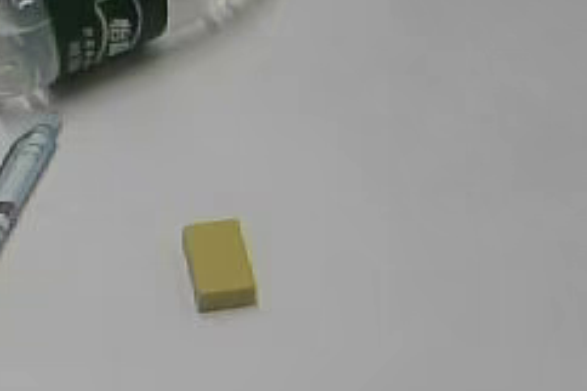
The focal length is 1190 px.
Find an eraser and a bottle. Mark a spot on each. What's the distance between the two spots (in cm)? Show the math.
Eraser: pixel (212, 244), depth ≈ 43.4 cm
Bottle: pixel (49, 6), depth ≈ 46.4 cm
Difference in the image plane ≈ 11.0 cm
Depth difference = 46.4 - 43.4 = 3.0 cm
Straight-line distance = sqrt(difference in the image plane^2 + depth difference^2) = sqrt(11.0^2 + 3.0^2) = 11.4 cm
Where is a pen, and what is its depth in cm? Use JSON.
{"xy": [18, 176], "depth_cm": 46.4}
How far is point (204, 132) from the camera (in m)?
0.487
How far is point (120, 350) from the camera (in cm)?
41.5
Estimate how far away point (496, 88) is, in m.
0.506
